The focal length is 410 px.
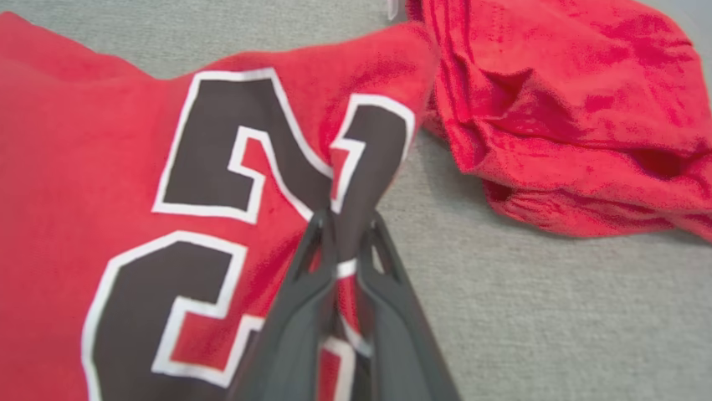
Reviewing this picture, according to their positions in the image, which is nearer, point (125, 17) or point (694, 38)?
point (125, 17)

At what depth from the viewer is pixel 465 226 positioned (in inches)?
6.70

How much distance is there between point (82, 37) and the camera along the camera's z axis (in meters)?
0.200

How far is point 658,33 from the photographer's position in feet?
0.700

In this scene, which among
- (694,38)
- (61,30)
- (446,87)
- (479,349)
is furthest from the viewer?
(694,38)

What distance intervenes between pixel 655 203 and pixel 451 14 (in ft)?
0.368

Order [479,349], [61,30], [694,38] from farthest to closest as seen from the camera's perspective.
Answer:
[694,38] > [61,30] > [479,349]

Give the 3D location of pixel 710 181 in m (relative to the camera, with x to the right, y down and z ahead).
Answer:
(0.138, -0.008, 0.158)

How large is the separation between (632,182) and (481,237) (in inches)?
2.40

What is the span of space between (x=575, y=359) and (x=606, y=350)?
1.4 centimetres

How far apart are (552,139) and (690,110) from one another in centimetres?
10.2

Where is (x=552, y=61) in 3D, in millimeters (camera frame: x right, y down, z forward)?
(89, -63, 186)

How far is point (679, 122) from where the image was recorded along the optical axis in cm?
19.9

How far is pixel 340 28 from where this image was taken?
0.225 meters

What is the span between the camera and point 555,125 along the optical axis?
0.156m

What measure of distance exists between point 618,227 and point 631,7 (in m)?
0.127

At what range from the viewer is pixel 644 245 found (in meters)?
0.179

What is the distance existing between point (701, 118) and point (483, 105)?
0.127 m

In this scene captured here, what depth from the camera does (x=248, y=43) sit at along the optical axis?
0.689 feet

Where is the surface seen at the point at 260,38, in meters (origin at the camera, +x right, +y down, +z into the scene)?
(-0.050, -0.085, 0.213)

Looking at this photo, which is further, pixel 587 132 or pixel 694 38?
pixel 694 38

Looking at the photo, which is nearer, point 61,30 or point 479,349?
point 479,349

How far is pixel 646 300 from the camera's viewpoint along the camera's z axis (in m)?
0.166
